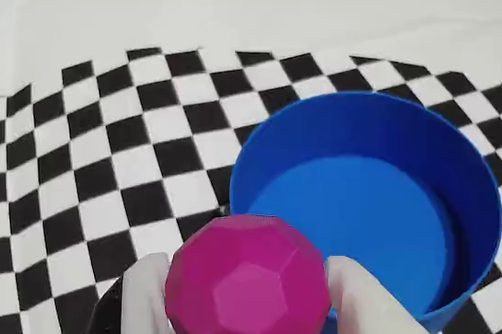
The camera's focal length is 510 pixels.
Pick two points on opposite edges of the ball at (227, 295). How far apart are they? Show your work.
Physical size: about 3.6 cm
Edge pixels: (166, 303), (326, 284)
Size in the image = sqrt((326 - 166)^2 + (303 - 284)^2) = 161 px
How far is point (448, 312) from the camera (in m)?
0.150
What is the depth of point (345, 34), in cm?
28.7
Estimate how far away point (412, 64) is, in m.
0.273
